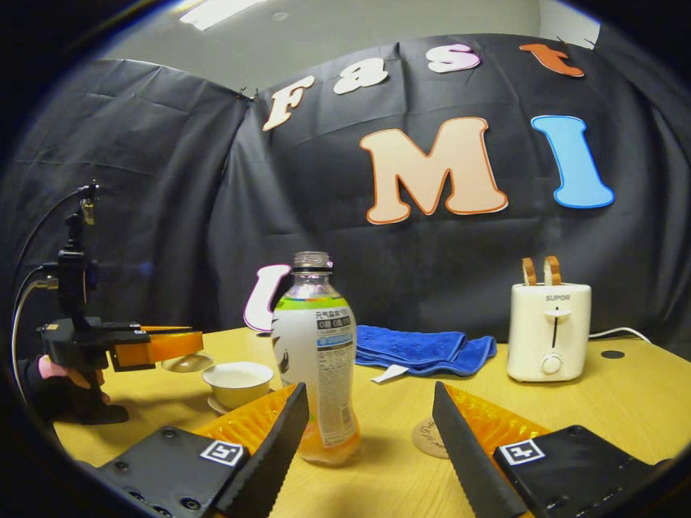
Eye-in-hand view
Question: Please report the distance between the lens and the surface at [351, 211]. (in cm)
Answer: 88

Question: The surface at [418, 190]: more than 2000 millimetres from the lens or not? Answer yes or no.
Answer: no

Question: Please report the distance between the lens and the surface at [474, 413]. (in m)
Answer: 0.09

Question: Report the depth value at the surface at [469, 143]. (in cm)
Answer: 63

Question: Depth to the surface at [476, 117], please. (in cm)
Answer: 61

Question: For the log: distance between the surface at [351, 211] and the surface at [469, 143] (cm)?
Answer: 46

